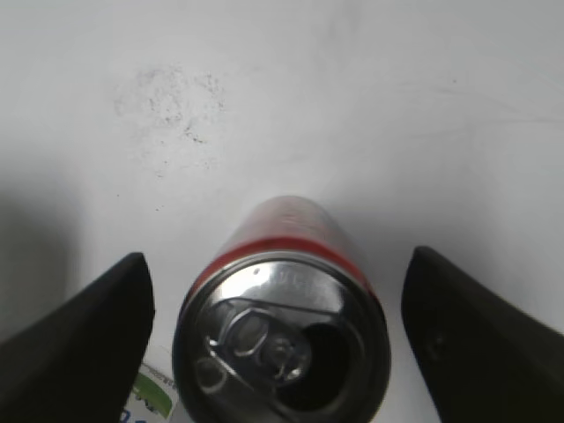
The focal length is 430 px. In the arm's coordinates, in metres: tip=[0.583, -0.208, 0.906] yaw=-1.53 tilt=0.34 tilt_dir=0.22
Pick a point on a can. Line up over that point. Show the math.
Can: at (280, 337)
Spot straight below the gripper: (279, 286)
Error right in the image ~ 0.001 m
Error up in the image ~ -0.008 m
Image right, in the arm's axes = (cos(yaw), sin(yaw)) = (cos(-1.53), sin(-1.53)) = (0.041, -0.999)
Image up, in the arm's axes = (-sin(yaw), cos(yaw)) = (0.999, 0.041)
Move = error right * image right + error up * image up = 0.001 * (0.041, -0.999) + (-0.008) * (0.999, 0.041) = (-0.008, -0.001) m
Goal = tip + move = (0.583, -0.208) + (-0.008, -0.001) = (0.575, -0.209) m
Length of the move = sqrt((-0.008)**2 + (-0.001)**2) = 0.008 m
Lined up before moving (within 0.02 m)? 0.008 < 0.02, so yes
